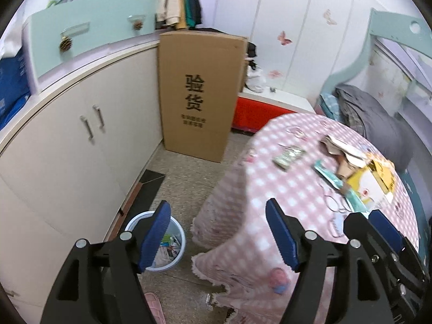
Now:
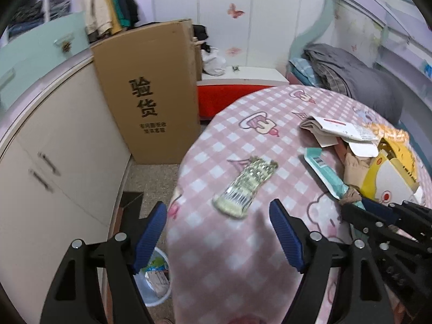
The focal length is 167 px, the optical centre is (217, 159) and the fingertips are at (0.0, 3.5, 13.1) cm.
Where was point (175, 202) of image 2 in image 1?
[250, 155]
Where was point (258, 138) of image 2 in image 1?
[295, 139]
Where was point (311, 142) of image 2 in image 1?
[324, 150]
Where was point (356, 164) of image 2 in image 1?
[347, 166]
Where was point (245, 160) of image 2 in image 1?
[288, 146]
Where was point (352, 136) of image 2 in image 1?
[350, 151]
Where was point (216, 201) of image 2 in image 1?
[274, 159]
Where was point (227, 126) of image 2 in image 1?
[278, 127]
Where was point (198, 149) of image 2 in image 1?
[263, 135]
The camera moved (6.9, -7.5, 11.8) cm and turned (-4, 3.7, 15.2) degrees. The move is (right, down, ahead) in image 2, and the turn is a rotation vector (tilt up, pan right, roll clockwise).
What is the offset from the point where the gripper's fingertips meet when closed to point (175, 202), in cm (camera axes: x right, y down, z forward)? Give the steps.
Match in image 1: (250, 155)
Lens distortion: small
Without the rotation = (250, 155) rotated by (4, -3.7, -15.2) degrees = (235, 136)
Disparity in y = 136 - 202 = -66 px
Pixels from centre = 136 - 159 = -23 px
Depth = (focal length * move down - pixels from centre * move ahead) / disparity = (167 * (-7.5) - (-23) * 11.8) / (-66) = (-1252.5 - (-271.4)) / (-66) = -981.1 / (-66) = 14.9 cm
Right of the camera ≈ -3.9 cm
Down from the camera ≈ 4.1 cm
Offset = (right, down, depth) - fingertips = (-3.9, 4.1, 14.9) - (0.0, 3.5, 13.1) = (-3.9, 0.6, 1.8) cm
Between the fingers? no
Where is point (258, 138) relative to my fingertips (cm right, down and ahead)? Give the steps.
Match in image 1: (295, 139)
Lens distortion: too large to triangulate
Depth ≈ 19.5 cm
Right of the camera ≈ 5.0 cm
Down from the camera ≈ -2.5 cm
Offset = (right, down, depth) - fingertips = (5.0, -2.5, 19.5) - (0.0, 3.5, 13.1) = (5.0, -6.0, 6.4) cm
Between the fingers? no
